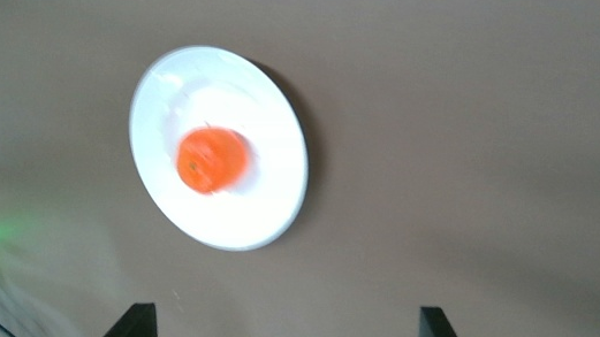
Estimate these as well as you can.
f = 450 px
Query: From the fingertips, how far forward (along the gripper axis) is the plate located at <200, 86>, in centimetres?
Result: 33.9 centimetres
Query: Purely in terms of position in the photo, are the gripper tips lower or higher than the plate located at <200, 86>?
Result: Lower
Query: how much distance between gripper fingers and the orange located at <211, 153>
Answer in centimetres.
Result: 30.8 centimetres
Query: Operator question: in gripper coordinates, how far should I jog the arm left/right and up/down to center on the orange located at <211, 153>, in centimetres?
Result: 9.7 centimetres to the left, 2.8 centimetres up
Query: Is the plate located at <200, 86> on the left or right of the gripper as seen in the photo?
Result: Left
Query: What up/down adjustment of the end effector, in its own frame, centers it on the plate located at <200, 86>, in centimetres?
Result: 9.6 centimetres up
